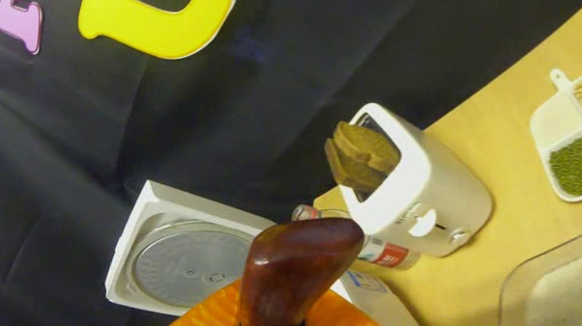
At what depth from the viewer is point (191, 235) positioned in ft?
1.02

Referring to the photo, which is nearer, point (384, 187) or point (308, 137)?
point (384, 187)

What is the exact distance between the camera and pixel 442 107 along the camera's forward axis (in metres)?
0.56

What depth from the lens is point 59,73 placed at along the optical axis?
1.849 feet

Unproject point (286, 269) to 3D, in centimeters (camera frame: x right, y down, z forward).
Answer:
(-0.1, 3.0, 7.3)

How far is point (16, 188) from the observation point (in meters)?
0.69

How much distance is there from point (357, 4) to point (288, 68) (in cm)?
18.2

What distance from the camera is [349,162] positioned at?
1.229 ft

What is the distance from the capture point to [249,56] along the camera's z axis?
0.52 metres

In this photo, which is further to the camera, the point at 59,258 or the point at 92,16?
the point at 59,258

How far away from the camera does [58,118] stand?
66.4cm

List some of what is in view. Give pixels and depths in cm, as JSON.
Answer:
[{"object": "small can", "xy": [377, 249], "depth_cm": 37.9}, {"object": "wooden table", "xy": [517, 179], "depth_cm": 33.9}, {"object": "spoon bowl", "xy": [290, 271], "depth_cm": 7.3}, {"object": "white chopstick holder", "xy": [425, 193], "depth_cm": 29.2}, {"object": "cooker lid", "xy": [189, 263], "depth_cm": 33.6}]

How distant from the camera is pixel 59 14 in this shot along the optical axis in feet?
1.48

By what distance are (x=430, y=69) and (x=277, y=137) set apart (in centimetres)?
34.8

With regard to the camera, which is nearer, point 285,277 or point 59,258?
point 285,277

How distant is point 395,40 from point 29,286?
1155 millimetres

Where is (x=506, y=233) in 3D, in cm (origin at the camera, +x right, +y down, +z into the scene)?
(27.8, 10.7, 32.1)

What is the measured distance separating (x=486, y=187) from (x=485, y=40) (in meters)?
0.30
